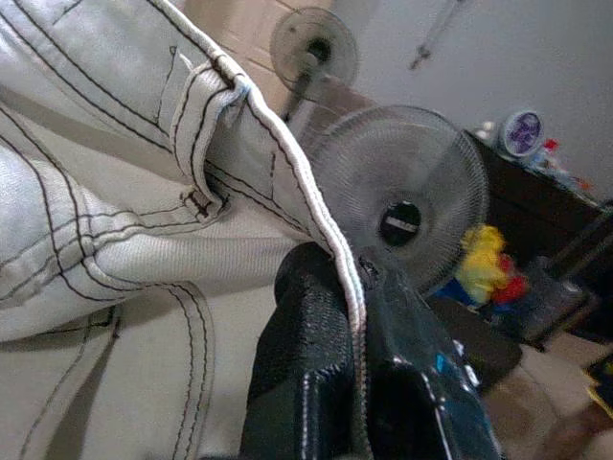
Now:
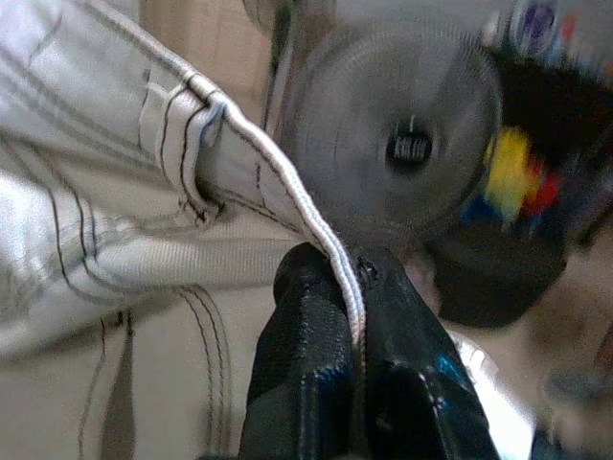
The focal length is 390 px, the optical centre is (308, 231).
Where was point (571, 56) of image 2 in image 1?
[552, 163]
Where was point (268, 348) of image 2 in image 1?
on the gripper
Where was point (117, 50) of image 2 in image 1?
moved
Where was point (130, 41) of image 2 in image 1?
moved
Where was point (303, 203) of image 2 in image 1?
moved
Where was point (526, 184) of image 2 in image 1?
[499, 272]
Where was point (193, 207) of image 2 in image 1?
on the gripper
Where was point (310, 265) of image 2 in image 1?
on the gripper
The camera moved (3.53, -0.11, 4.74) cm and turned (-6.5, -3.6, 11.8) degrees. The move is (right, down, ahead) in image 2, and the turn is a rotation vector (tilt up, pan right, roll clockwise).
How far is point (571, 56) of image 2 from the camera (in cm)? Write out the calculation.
In image 1: (552, 163)
Lens distortion: small
Without the rotation = (552, 163) rotated by (6.5, 3.6, -11.8) degrees = (571, 57)
Disparity in y = 57 - 56 = 1 px, too small to triangulate
Estimated depth ~ 116.7 cm
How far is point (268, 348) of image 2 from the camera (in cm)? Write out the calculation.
In image 1: it moves with the camera, so can't triangulate
Estimated depth ~ 6.4 cm
